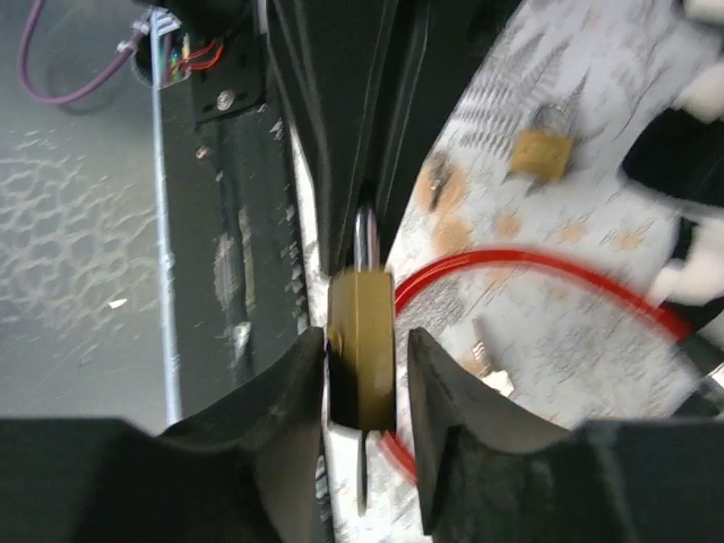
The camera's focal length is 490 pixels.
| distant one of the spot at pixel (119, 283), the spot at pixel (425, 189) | the spot at pixel (119, 283) |
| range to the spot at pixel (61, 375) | 44.5 cm |
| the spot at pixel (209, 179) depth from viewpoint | 42.9 cm |
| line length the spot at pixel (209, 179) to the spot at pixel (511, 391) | 30.2 cm |
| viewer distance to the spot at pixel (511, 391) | 32.4 cm |
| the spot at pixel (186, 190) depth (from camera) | 43.5 cm |
